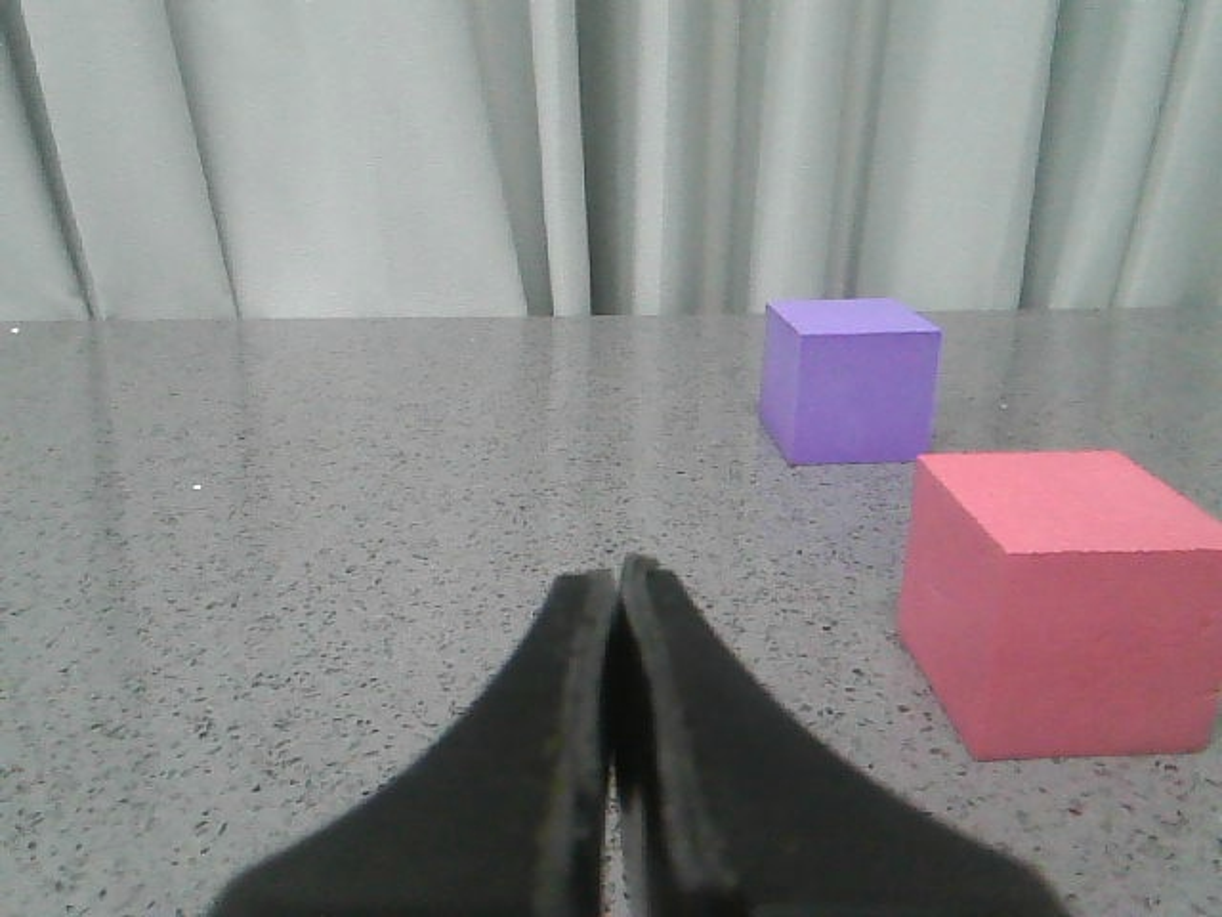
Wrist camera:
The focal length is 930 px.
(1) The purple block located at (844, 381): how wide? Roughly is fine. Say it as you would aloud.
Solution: Eight centimetres
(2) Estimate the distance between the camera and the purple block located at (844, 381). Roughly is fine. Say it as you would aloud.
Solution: Forty centimetres
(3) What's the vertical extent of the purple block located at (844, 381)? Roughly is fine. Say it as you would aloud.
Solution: Six centimetres
